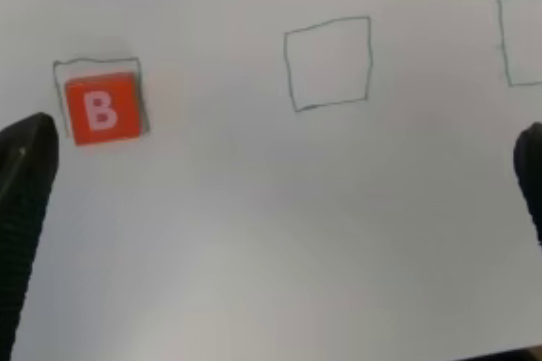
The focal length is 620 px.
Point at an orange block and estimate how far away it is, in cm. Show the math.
Location: (103, 97)
Endpoints: (70, 113), (139, 103)
Size in pixels = √((139 - 70)² + (113 - 103)²) = 70 px
True size ≈ 3.2 cm
Depth = focal length × true size / size in pixels = 620 × 3.2 / 70 = 28.3 cm
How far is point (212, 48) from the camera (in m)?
0.291
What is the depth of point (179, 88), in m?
0.295
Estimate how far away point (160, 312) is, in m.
0.327
